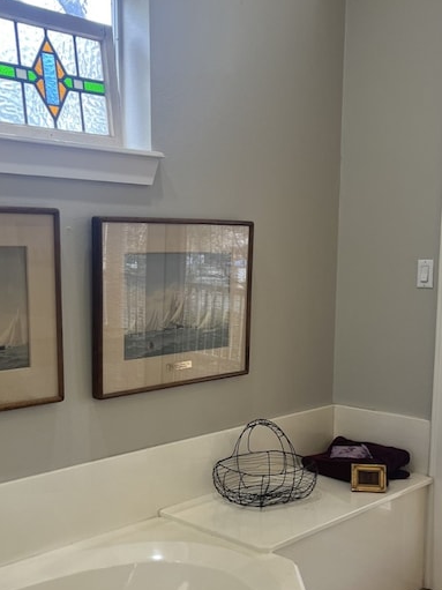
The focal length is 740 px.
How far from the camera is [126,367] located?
7.85ft

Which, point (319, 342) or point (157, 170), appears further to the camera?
point (319, 342)

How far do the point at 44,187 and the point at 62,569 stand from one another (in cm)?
112

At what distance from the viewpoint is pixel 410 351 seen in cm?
308

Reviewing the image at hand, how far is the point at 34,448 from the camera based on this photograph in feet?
7.07

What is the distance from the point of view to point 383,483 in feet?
9.18

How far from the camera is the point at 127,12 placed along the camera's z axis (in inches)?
97.8

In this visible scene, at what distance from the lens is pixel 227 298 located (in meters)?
2.76

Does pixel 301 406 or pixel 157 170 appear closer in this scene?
pixel 157 170

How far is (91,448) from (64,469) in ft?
0.41

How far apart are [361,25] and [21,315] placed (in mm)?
1978

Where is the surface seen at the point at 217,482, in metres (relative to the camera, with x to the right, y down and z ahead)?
(-0.01, 0.70, 2.72)

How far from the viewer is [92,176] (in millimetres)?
2255

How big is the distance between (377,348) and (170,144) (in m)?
1.29

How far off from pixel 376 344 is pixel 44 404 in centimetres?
157

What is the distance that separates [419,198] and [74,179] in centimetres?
149

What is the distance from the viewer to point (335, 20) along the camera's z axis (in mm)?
3197

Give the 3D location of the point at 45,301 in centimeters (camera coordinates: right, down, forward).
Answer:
(-52, 2, 215)

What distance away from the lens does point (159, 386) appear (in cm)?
251

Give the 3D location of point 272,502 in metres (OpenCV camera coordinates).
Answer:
(0.19, 0.75, 2.62)
